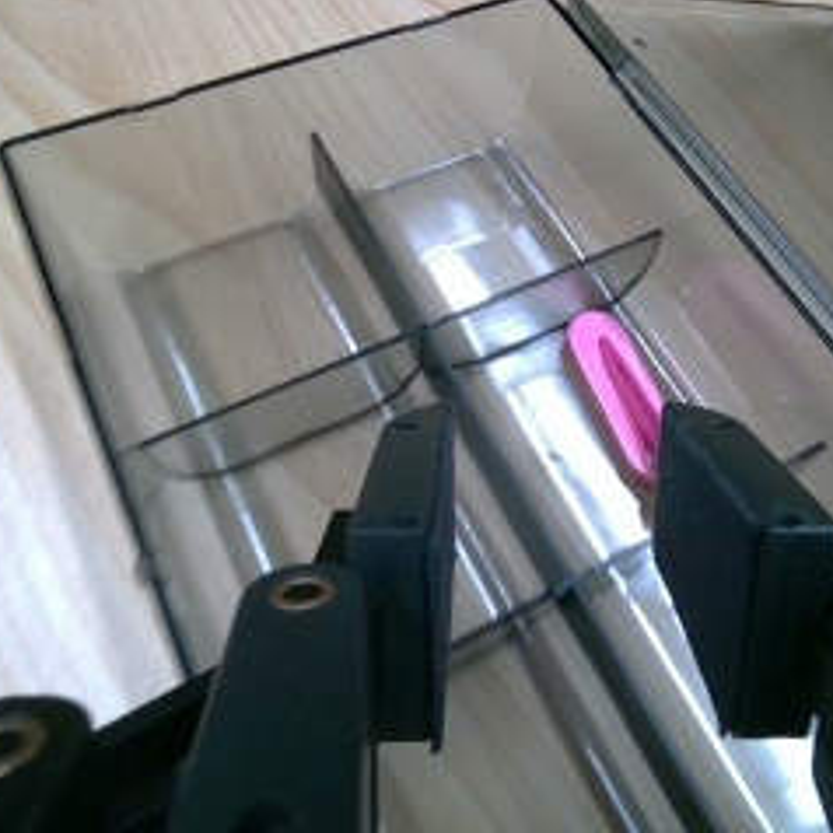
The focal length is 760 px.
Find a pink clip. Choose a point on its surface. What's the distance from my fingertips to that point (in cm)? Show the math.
Where the fingertips would meet: pixel (552, 457), depth ≈ 11.2 cm
Pink clip: pixel (610, 362), depth ≈ 18.0 cm
Ahead = object depth - fingertip depth = 18.0 - 11.2 = 6.8 cm
Right of the fingertips ≈ 1.9 cm
Down from the fingertips ≈ -1.8 cm
Straight-line distance = sqrt(ahead^2 + right^2 + down^2) = sqrt(6.8^2 + 1.9^2 + (-1.8)^2) = 7.3 cm
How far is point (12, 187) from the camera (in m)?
0.139
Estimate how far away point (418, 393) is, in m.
0.175
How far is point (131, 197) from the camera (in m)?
0.169
